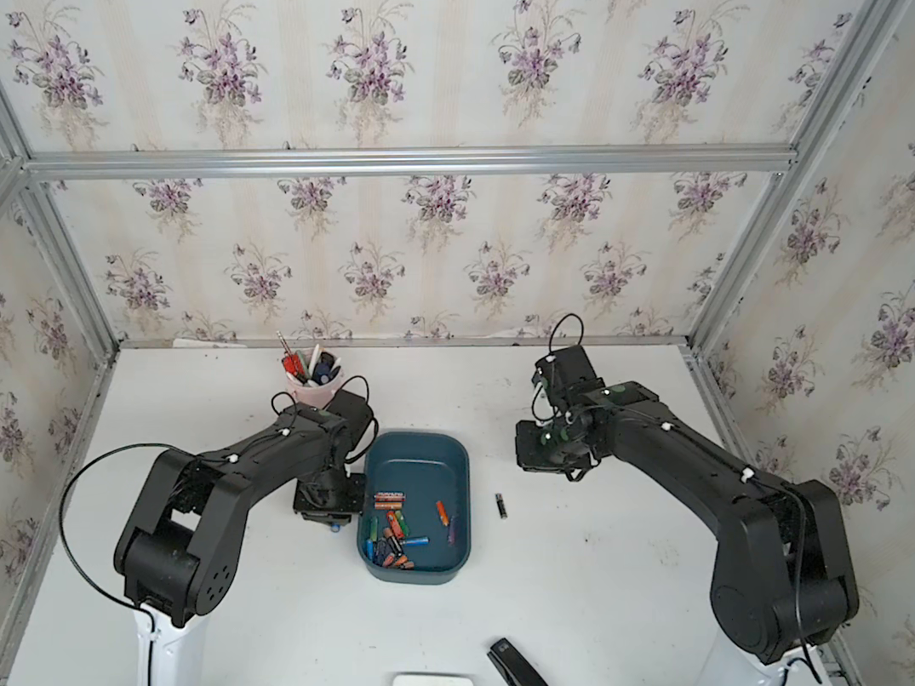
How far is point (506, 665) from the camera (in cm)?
81.3
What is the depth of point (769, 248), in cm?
107.5
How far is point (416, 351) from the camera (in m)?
1.238
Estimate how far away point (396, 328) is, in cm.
124.9
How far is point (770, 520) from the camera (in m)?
0.486
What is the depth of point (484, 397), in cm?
116.3
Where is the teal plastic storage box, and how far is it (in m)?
(437, 506), 0.987 m
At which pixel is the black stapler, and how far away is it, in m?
(521, 680), 0.793 m
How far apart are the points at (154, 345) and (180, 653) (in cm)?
80.9
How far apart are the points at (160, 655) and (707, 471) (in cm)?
52.4
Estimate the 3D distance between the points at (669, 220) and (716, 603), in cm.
76.8
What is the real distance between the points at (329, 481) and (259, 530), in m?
0.217
